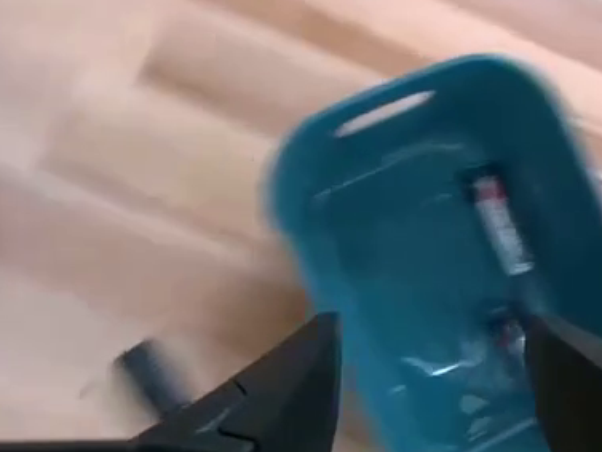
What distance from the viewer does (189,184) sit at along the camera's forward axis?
0.227 meters

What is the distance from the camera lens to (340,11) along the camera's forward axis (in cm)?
23.2

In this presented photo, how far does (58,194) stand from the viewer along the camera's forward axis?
0.229 m

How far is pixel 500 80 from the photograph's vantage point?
17.8 centimetres

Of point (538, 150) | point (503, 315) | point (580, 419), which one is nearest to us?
point (580, 419)

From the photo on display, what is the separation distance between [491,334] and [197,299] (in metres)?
0.126

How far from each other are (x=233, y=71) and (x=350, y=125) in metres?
0.063

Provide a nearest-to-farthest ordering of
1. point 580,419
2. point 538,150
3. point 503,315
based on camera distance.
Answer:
point 580,419, point 538,150, point 503,315

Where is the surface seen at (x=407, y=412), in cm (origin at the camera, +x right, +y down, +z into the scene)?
(4.5, 7.9, 21.4)

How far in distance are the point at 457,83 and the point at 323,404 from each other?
0.136 metres

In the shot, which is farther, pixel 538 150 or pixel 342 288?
pixel 342 288

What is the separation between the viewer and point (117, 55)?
9.19 inches

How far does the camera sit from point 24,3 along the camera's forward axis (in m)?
0.237

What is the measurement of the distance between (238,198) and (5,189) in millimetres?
91

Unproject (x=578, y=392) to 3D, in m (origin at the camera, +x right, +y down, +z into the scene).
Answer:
(0.043, 0.026, 0.074)

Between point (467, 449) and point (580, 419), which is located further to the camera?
point (467, 449)

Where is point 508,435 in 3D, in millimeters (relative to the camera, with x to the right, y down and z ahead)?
(90, 91, 211)

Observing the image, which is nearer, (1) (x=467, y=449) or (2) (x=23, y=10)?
(1) (x=467, y=449)

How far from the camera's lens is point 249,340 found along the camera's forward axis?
0.723ft

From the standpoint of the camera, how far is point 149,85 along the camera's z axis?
23.2 centimetres

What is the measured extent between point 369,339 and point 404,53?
0.415 ft

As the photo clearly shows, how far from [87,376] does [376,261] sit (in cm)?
12.5

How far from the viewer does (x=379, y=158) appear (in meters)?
0.222
